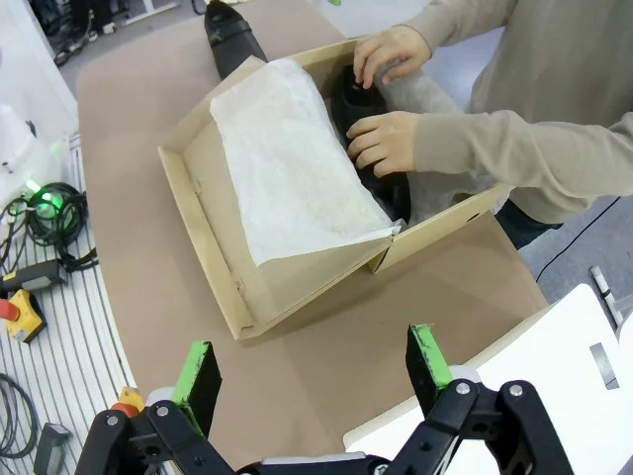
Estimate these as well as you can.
The point at (x=475, y=270) is how far from the camera? Roughly is fine. Reply in plain English.
Answer: Estimated at 57 cm.
Of the two, the point at (x=70, y=78) and the point at (x=313, y=370), which one is farther back? Reply in plain English.
Answer: That's the point at (x=70, y=78).
From this vantage point, how far off is the point at (x=54, y=21)? Roughly is fine. Reply in plain English.
Answer: The camera is 203 cm from the point at (x=54, y=21).
From the viewpoint of this shot, is the point at (x=183, y=340) under 24 cm away? Yes or no?
Answer: no
How much distance separates the camera from the point at (x=139, y=47)? Roughly is fine. Reply in plain English.
Answer: About 103 cm from the camera.
In three-dimensional space, how far apart are the point at (x=475, y=270) and the point at (x=70, y=78)? Roughly is fine. Reply in plain English.
Answer: Around 284 cm, point to point.
What's the range from the camera to the point at (x=128, y=234)? Roughly is fine. Reply in plain English.
Answer: Approximately 72 cm.
